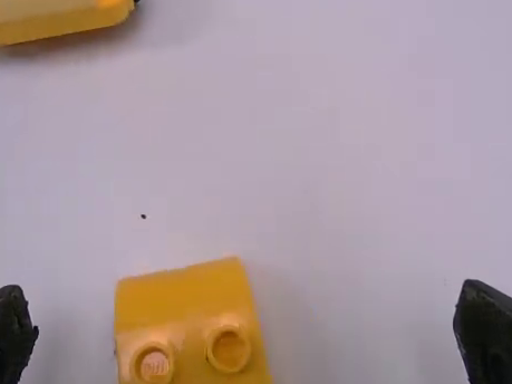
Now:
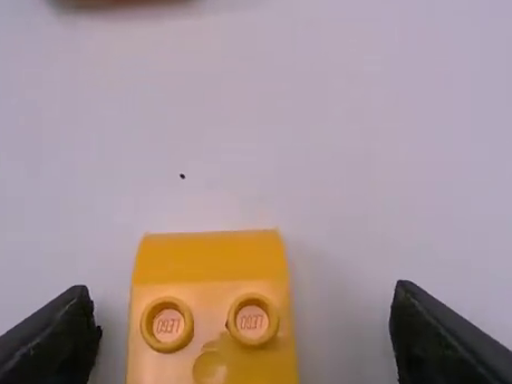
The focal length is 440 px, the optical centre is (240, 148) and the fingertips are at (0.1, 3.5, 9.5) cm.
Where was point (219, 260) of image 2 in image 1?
[191, 298]
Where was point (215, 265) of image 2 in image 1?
[189, 303]
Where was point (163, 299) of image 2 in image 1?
[148, 344]
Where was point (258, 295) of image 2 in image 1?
[230, 326]
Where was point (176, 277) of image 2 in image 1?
[155, 319]
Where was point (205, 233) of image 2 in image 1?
[175, 272]
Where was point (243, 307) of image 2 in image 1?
[219, 339]
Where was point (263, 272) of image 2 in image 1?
[232, 302]
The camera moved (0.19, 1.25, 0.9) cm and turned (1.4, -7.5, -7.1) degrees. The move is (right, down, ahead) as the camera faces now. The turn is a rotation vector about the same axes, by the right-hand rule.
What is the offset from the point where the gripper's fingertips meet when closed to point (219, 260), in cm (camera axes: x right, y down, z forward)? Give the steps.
In image 1: (191, 298)
Lens distortion: small
Corrected for the turn = (191, 298) rotated by (-1.4, 7.5, 7.1) degrees = (230, 305)
Disparity in y = 305 - 260 = 45 px
Pixels from centre = 305 - 148 = 157 px
Depth = (focal length * move down - pixels from centre * move ahead) / disparity = (440 * 1.25 - 157 * 0.9) / 45 = (550 - 141.3) / 45 = 408.7 / 45 = 9.1 cm
Right of the camera = (x - centre x) * depth / focal length = (219 - 240) * 9.1 / 440 = -0.4 cm
Down from the camera = (y - centre y) * depth / focal length = (260 - 148) * 9.1 / 440 = 2.3 cm
From the fingertips = (right, down, depth) - fingertips = (-0.4, 2.3, 9.1) - (0.1, 3.5, 9.5) = (-0.5, -1.2, -0.4) cm
Between the fingers? maybe
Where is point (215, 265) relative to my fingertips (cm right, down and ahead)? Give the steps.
In image 1: (189, 303)
Lens distortion: small
Corrected for the turn = (189, 303) rotated by (-1.4, 7.5, 7.1) degrees = (227, 310)
Disparity in y = 310 - 265 = 45 px
Pixels from centre = 310 - 148 = 162 px
Depth = (focal length * move down - pixels from centre * move ahead) / disparity = (440 * 1.25 - 162 * 0.9) / 45 = (550 - 145.8) / 45 = 404.2 / 45 = 9.0 cm
Right of the camera = (x - centre x) * depth / focal length = (215 - 240) * 9.0 / 440 = -0.5 cm
Down from the camera = (y - centre y) * depth / focal length = (265 - 148) * 9.0 / 440 = 2.4 cm
From the fingertips = (right, down, depth) - fingertips = (-0.5, 2.4, 9.0) - (0.1, 3.5, 9.5) = (-0.6, -1.1, -0.5) cm
Between the fingers? maybe
